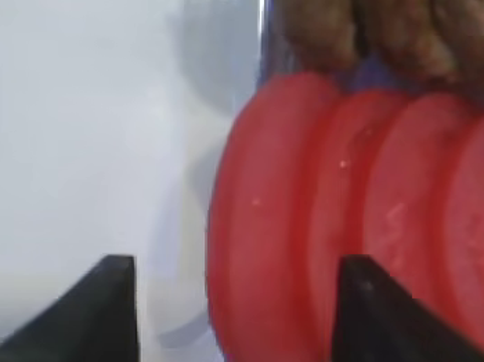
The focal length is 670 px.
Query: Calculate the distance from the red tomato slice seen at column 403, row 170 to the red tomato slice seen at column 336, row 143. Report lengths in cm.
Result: roughly 2.0 cm
